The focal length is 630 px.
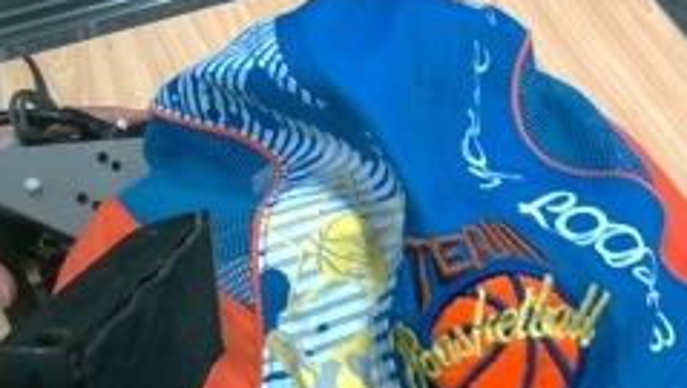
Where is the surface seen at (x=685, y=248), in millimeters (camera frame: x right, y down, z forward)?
(92, 15, 158)

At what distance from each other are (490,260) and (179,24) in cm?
43.5

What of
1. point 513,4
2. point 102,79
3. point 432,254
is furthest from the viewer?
point 513,4

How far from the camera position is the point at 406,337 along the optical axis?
12.3 centimetres

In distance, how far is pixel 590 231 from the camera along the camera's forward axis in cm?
13.8

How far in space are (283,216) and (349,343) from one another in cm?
3.3

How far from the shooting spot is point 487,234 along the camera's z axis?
11.8 cm

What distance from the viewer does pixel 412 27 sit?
0.497 feet

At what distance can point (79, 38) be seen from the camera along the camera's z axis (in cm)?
136.7

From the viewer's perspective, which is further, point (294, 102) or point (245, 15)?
point (245, 15)

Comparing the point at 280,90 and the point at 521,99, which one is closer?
the point at 280,90

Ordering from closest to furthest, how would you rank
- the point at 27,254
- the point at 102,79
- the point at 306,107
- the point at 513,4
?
the point at 306,107, the point at 27,254, the point at 102,79, the point at 513,4

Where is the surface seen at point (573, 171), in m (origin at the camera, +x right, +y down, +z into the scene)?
(0.062, -0.006, 0.162)

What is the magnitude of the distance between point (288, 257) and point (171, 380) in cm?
6.4

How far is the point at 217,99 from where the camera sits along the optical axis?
0.607ft

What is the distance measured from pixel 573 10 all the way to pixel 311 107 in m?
0.444

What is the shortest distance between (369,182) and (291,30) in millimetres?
42

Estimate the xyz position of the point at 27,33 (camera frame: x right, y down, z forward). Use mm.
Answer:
(-625, -322, 1337)

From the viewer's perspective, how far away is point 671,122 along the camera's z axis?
463 mm

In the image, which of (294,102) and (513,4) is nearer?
(294,102)

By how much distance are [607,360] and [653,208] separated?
0.043 m

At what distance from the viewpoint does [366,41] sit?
0.475 ft

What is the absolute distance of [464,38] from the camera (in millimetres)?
167
